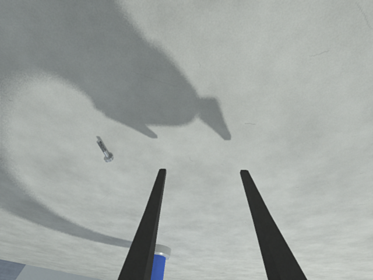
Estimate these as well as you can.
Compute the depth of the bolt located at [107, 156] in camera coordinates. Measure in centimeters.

16.3 centimeters

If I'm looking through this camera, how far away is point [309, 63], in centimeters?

9.9 centimeters

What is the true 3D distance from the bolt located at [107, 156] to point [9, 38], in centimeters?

11.3 centimeters

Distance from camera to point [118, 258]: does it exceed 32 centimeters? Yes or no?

Yes

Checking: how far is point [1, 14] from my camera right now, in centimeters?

9.1 centimeters

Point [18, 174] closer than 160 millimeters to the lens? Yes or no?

No

